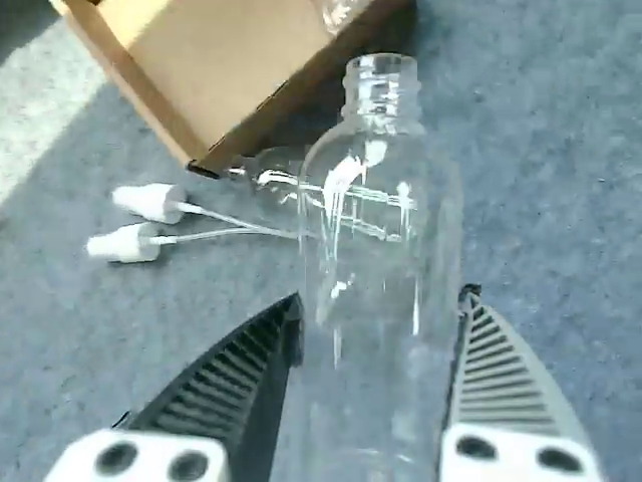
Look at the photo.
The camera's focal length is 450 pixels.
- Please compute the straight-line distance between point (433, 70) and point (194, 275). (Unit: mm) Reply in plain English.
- Best guess: 181 millimeters.
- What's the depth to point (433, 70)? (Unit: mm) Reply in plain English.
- Around 248 millimeters.
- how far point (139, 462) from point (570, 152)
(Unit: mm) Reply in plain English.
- My estimate is 239 millimeters.
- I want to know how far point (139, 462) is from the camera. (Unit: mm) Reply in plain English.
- Roughly 73 millimeters.
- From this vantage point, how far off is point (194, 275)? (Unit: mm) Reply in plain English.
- The depth is 275 millimeters.
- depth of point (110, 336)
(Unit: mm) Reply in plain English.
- Close to 286 millimeters.
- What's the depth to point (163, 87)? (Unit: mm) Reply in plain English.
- Point (163, 87) sits about 279 millimeters away.
